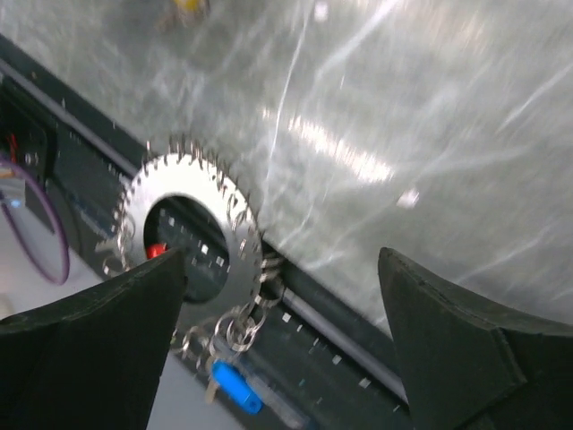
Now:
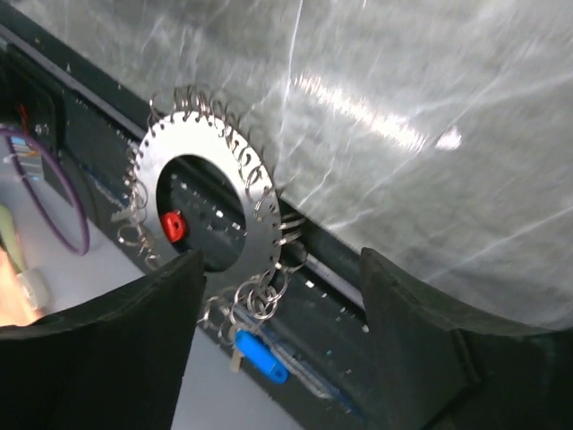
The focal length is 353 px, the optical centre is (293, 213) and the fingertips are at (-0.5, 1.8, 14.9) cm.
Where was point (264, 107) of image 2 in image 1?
[252, 157]
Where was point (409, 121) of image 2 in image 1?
[376, 180]
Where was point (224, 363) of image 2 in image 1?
[199, 394]
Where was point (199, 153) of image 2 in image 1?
[188, 193]
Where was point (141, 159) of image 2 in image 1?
[132, 195]
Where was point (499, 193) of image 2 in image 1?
[447, 245]
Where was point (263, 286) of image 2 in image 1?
[243, 318]
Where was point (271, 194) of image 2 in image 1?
[255, 235]
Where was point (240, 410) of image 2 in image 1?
out of view
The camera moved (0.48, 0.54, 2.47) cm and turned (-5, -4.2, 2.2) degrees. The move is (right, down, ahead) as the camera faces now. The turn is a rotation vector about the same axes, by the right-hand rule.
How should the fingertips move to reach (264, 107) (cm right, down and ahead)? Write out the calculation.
In image 1: (252, 157)
Lens distortion: small, but the parallax is too slight for a reliable depth
Estimated depth ≈ 19.6 cm
Right of the camera = (x − centre x) × depth ÷ focal length = (264 − 293) × 19.6 ÷ 353 = -1.6 cm
Down from the camera = (y − centre y) × depth ÷ focal length = (107 − 213) × 19.6 ÷ 353 = -5.9 cm
Offset = (right, down, depth) − fingertips = (-1.6, -5.9, 19.6) − (-0.5, 1.8, 14.9) = (-1.1, -7.7, 4.7) cm
Between the fingers? no
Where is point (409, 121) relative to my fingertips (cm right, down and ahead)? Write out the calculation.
In image 1: (376, 180)
Lens distortion: small
Corrected for the turn = (376, 180) rotated by (5, 4.2, -2.2) degrees = (403, 144)
Parallax in y = 144 − 121 = 23 px
Pixels from centre = 144 − 213 = -69 px
Depth = (focal length × move down − pixels from centre × move ahead) ÷ parallax = (353 × 0.54 − (-69) × 2.47) ÷ 23 = (190.62 − (-170.43)) ÷ 23 = 361.05 ÷ 23 = 15.7 cm
Right of the camera = (x − centre x) × depth ÷ focal length = (409 − 293) × 15.7 ÷ 353 = 5.2 cm
Down from the camera = (y − centre y) × depth ÷ focal length = (121 − 213) × 15.7 ÷ 353 = -4.1 cm
Offset = (right, down, depth) − fingertips = (5.2, -4.1, 15.7) − (-0.5, 1.8, 14.9) = (5.7, -5.9, 0.8) cm
Between the fingers? no
